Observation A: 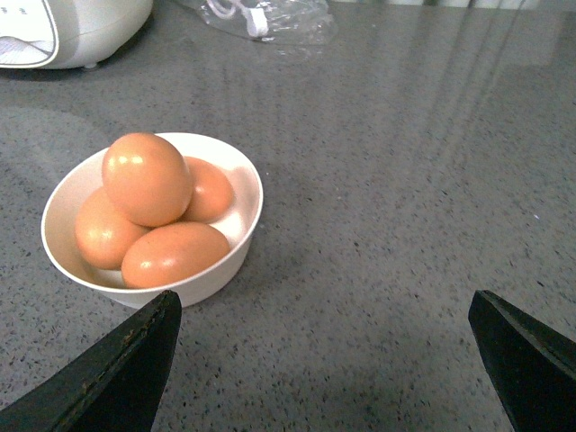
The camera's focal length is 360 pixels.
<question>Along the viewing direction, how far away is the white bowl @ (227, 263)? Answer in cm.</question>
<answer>17.9 cm</answer>
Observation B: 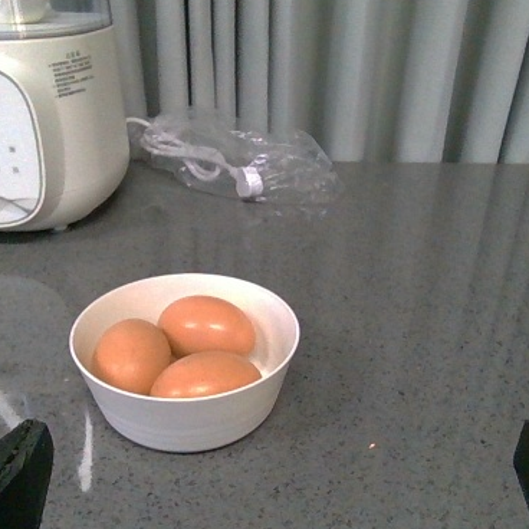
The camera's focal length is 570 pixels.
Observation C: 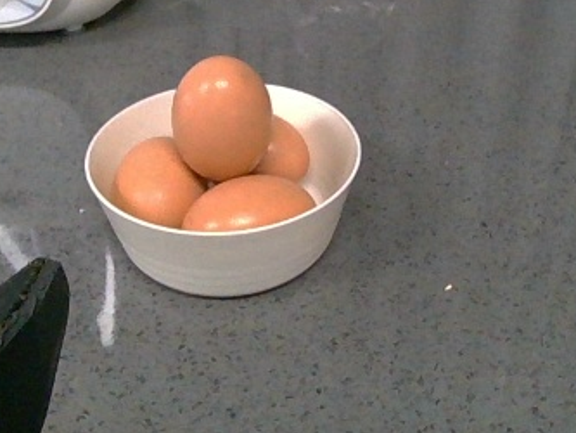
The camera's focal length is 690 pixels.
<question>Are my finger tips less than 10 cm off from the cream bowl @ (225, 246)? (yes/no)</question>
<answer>no</answer>
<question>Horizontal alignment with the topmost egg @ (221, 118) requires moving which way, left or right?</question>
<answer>left</answer>
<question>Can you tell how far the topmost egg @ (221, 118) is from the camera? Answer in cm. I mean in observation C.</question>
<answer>27.7 cm</answer>
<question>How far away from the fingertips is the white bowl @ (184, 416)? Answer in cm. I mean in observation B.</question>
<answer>16.2 cm</answer>
